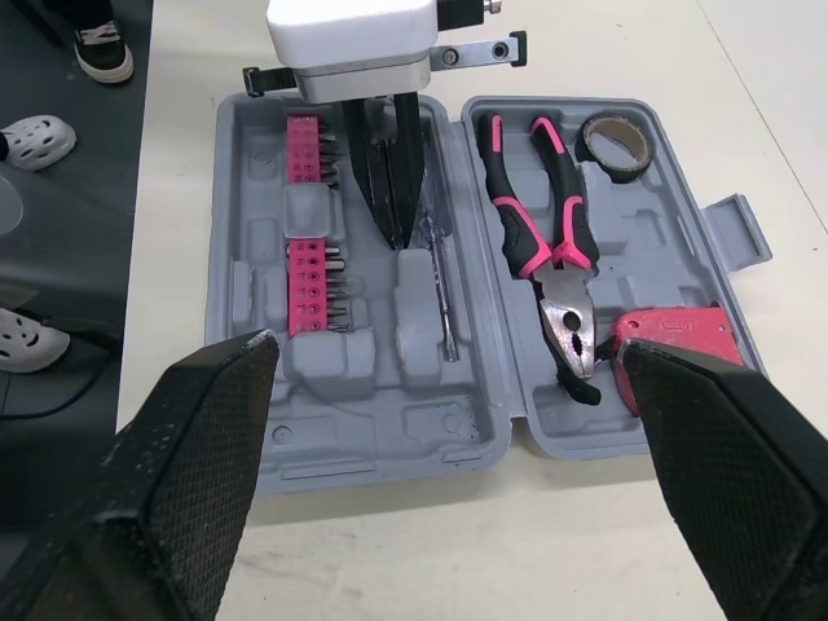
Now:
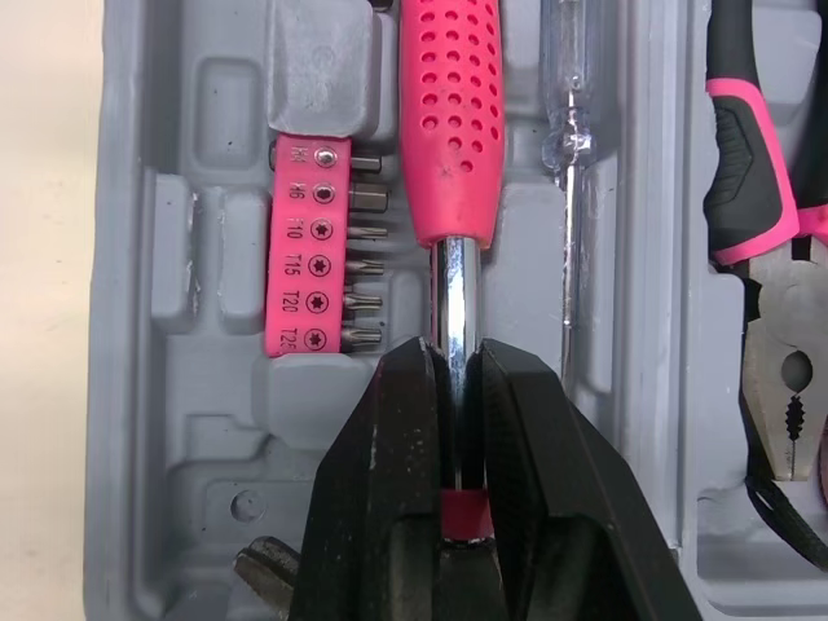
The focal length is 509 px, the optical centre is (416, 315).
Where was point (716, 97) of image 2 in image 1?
[497, 206]
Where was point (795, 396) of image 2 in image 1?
[574, 333]
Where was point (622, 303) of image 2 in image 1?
[467, 294]
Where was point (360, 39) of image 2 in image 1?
[325, 199]
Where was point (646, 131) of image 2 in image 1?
[463, 220]
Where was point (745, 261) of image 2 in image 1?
[531, 273]
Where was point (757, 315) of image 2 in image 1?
[543, 296]
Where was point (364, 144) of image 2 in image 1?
[330, 242]
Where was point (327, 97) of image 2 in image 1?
[312, 222]
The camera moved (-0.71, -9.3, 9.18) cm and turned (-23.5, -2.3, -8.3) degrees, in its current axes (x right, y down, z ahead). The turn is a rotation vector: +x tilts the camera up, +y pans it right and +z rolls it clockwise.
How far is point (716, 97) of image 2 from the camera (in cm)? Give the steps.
In image 1: (497, 206)
Lens distortion: small
With the camera's turn undone = (497, 206) rotated by (23.5, 2.3, 8.3) degrees = (572, -32)
Parallax in x = 572 - 716 = -144 px
Pixels from centre = 572 - 416 = 156 px
Depth = (focal length · move right - pixels from centre · move ahead) / parallax = (509 · (-0.71) - 156 · 9.18) / (-144) = (-361.39 - 1432.08) / (-144) = -1793.47 / (-144) = 12.5 cm
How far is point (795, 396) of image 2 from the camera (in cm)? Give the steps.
In image 1: (574, 333)
Lens distortion: small
With the camera's turn undone = (574, 333) rotated by (23.5, 2.3, 8.3) degrees = (619, 141)
Parallax in y = 141 - 396 = -255 px
Pixels from centre = 141 - 315 = -174 px
Depth = (focal length · move down - pixels from centre · move ahead) / parallax = (509 · (-9.3) - (-174) · 9.18) / (-255) = (-4733.7 - (-1597.32)) / (-255) = -3136.38 / (-255) = 12.3 cm
